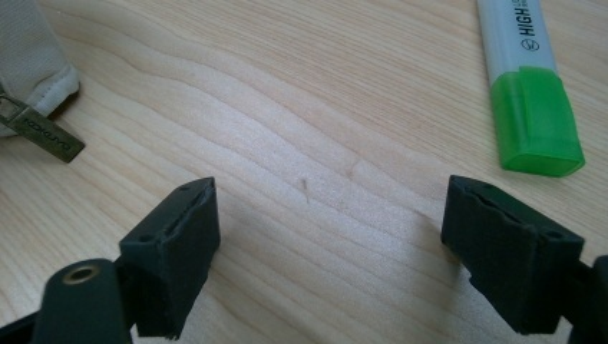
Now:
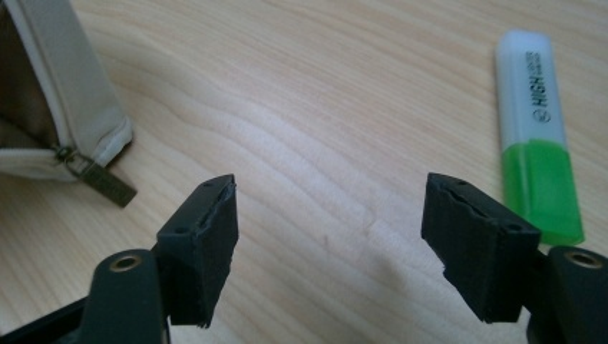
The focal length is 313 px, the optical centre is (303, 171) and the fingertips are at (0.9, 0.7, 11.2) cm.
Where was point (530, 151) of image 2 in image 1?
[520, 79]
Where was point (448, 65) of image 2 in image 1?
[427, 7]
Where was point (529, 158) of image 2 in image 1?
[521, 86]
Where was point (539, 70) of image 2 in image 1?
[524, 3]
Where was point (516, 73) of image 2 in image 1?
[501, 7]
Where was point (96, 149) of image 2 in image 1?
[32, 96]
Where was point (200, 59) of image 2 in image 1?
[158, 9]
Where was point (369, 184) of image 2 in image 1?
[350, 125]
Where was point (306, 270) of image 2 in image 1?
[282, 216]
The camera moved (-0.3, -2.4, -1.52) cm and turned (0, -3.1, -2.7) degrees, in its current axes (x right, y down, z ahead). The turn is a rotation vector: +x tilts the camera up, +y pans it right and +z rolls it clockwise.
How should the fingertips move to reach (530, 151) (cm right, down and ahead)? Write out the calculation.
In image 1: (520, 79)
Lens distortion: small
Corrected for the turn = (520, 79) rotated by (0, 3.1, 2.7) degrees = (550, 86)
Parallax in y = 86 - 151 = -65 px
Pixels from centre = 86 - 171 = -85 px
Depth = (focal length · move down - pixels from centre · move ahead) / parallax = (313 · (-2.4) - (-85) · (-1.52)) / (-65) = (-751.2 - 129.2) / (-65) = -880.4 / (-65) = 13.5 cm
Right of the camera = (x - centre x) · depth / focal length = (530 - 303) · 13.5 / 313 = 9.8 cm
Down from the camera = (y - centre y) · depth / focal length = (151 - 171) · 13.5 / 313 = -0.9 cm
From the fingertips = (right, down, depth) - fingertips = (9.8, -0.9, 13.5) - (0.9, 0.7, 11.2) = (8.9, -1.6, 2.3) cm
Would the fingertips close on that exact spot? no
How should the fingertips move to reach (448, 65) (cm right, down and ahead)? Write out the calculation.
In image 1: (427, 7)
Lens distortion: small
Corrected for the turn = (427, 7) rotated by (0, 3.1, 2.7) degrees = (455, 10)
Parallax in y = 10 - 65 = -55 px
Pixels from centre = 10 - 171 = -161 px
Depth = (focal length · move down - pixels from centre · move ahead) / parallax = (313 · (-2.4) - (-161) · (-1.52)) / (-55) = (-751.2 - 244.72) / (-55) = -995.92 / (-55) = 18.1 cm
Right of the camera = (x - centre x) · depth / focal length = (448 - 303) · 18.1 / 313 = 8.4 cm
Down from the camera = (y - centre y) · depth / focal length = (65 - 171) · 18.1 / 313 = -6.1 cm
From the fingertips = (right, down, depth) - fingertips = (8.4, -6.1, 18.1) - (0.9, 0.7, 11.2) = (7.5, -6.8, 6.9) cm
Would the fingertips close on that exact spot? no
